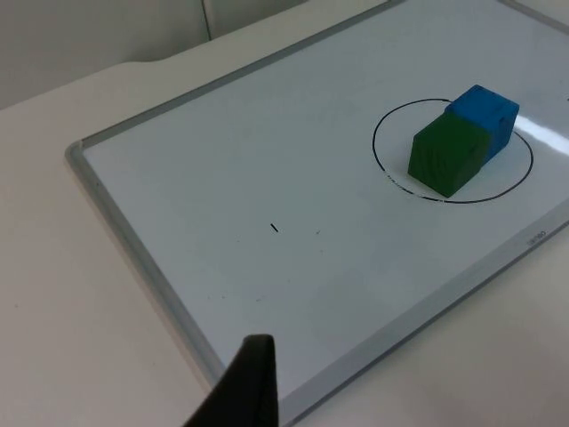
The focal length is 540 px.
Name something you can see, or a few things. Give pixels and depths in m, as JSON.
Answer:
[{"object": "worktop", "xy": [53, 293], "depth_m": 0.475}]

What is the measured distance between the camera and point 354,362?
41.1 centimetres

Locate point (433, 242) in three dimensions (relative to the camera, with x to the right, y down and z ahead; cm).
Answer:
(12.8, 1.7, 48.1)

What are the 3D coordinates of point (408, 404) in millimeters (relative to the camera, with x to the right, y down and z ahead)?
(86, 129, 390)

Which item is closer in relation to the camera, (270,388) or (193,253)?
(270,388)

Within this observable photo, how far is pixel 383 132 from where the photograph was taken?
580 mm

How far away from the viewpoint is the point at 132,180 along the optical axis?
562mm

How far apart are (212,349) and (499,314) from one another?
227 mm

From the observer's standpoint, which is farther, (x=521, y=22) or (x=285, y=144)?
(x=521, y=22)

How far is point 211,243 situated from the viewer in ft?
1.634

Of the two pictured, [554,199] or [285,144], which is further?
[285,144]

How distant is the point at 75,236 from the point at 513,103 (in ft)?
1.410

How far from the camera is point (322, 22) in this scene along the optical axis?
0.744 metres

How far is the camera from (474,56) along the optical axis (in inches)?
25.89

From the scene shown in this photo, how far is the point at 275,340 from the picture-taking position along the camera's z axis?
428mm

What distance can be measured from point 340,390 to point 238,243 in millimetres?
164

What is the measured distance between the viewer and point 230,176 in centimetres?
55.3

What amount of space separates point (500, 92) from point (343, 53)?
193 millimetres
